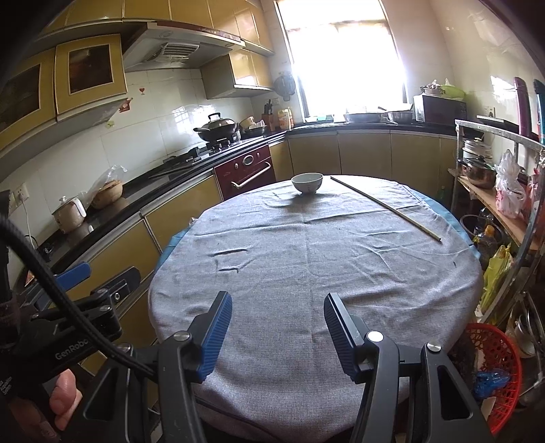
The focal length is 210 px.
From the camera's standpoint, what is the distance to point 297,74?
5.671 feet

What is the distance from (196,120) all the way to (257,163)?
29.44 inches

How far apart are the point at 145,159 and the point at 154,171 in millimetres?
113

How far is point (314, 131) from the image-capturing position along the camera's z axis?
4.985 ft

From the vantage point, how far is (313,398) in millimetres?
201

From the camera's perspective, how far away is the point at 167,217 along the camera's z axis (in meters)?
0.722

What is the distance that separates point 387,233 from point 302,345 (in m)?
0.330

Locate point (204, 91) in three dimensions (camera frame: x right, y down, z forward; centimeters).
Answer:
(-61.9, -129.7, 140.4)

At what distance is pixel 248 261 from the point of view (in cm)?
47.3

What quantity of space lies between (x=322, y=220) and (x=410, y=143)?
4.290ft

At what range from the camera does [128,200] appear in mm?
664

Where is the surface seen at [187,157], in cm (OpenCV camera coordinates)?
(-49.5, -46.6, 103.6)

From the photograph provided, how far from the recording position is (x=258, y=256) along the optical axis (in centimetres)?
48.0

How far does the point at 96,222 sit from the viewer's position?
54.6cm

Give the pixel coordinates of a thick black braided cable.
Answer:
[44, 273]

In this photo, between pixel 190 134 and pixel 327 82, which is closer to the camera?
pixel 190 134

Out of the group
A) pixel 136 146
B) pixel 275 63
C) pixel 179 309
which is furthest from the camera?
pixel 275 63

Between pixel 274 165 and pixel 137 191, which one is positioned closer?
pixel 137 191
